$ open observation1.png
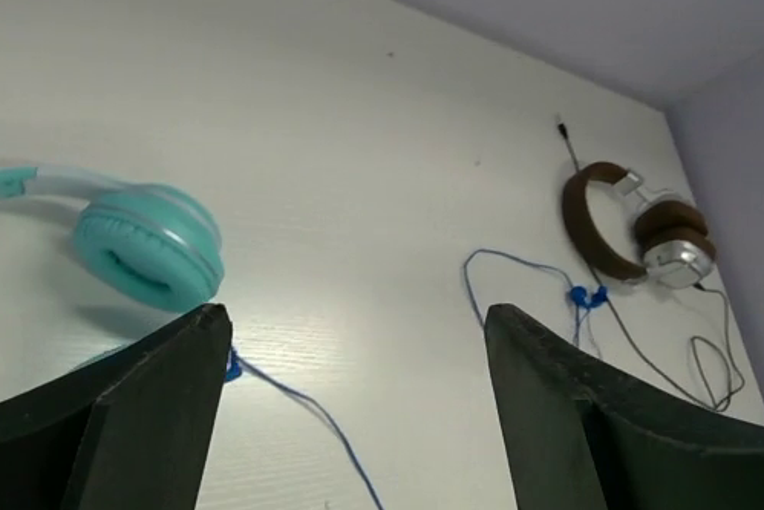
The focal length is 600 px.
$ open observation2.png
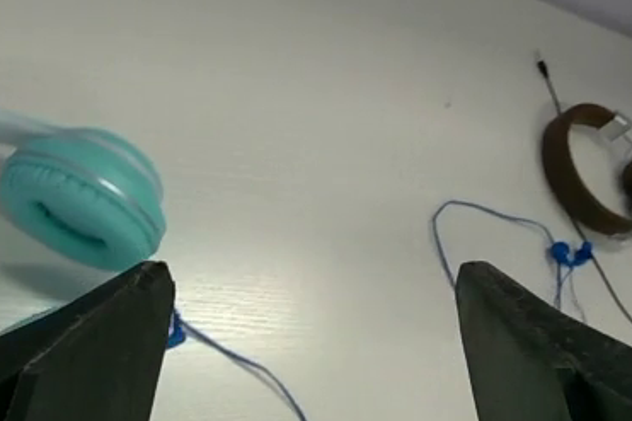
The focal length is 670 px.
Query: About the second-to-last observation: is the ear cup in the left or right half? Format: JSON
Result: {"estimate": "left"}
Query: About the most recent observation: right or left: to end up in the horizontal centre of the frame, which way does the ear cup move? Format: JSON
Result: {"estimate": "right"}
